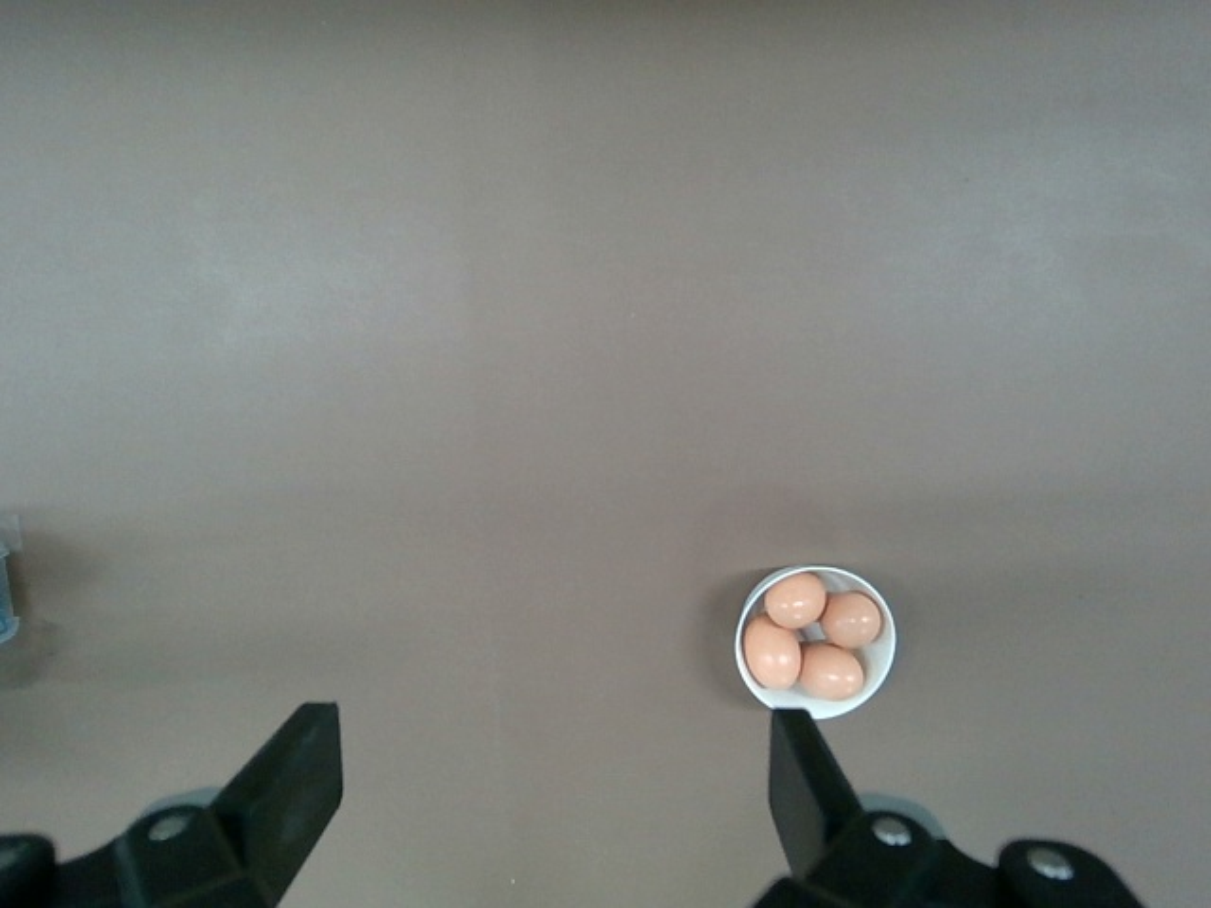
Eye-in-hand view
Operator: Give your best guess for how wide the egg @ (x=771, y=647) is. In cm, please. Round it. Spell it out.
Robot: four centimetres
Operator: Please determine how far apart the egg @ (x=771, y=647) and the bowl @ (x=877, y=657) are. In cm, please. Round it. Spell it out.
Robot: eight centimetres
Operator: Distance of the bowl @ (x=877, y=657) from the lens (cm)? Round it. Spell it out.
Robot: fifty-five centimetres
